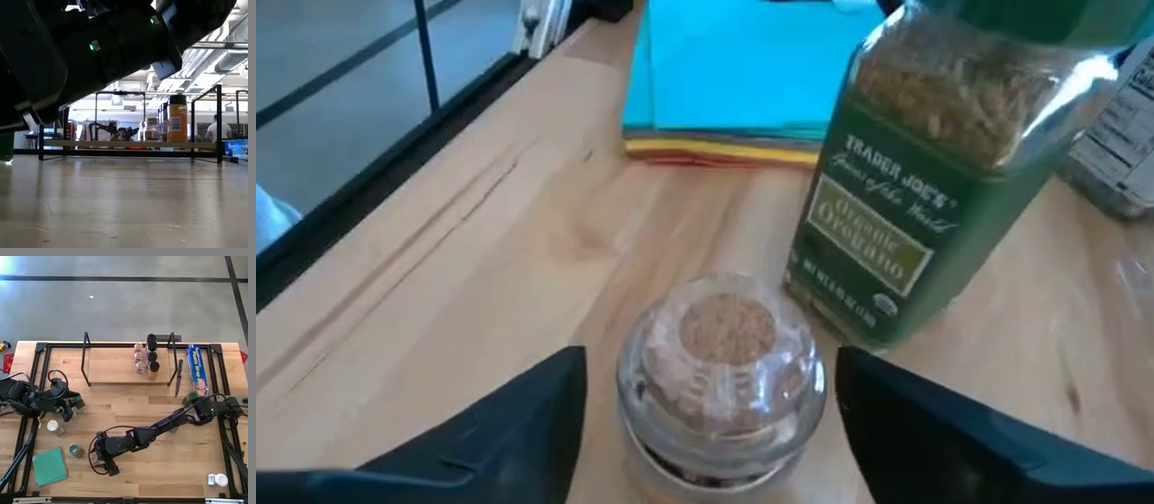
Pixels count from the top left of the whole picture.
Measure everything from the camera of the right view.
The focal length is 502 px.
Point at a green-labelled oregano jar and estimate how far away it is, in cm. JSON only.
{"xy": [906, 204], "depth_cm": 11.5}
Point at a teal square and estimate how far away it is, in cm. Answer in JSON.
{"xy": [759, 70], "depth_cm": 22.9}
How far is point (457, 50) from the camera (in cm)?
160.6
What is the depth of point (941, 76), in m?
0.097
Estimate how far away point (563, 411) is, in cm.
8.7
